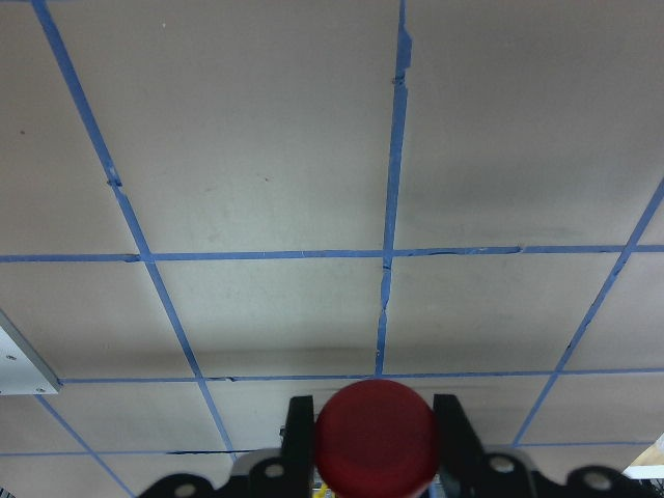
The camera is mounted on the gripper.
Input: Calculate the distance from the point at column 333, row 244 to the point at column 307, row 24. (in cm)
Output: A string stretched from the point at column 333, row 244 to the point at column 307, row 24 would measure 21cm.
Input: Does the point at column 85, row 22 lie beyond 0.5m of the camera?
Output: no
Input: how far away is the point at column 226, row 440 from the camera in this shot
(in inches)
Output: In this image, the depth of the point at column 226, row 440 is roughly 31in.
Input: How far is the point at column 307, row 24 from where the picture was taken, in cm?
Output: From the lens, the point at column 307, row 24 is about 32cm away.
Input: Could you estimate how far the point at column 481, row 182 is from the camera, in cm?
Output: Looking through the camera, the point at column 481, row 182 is about 41cm away.
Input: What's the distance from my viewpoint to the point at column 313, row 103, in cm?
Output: The estimated depth of the point at column 313, row 103 from the camera is 36cm.
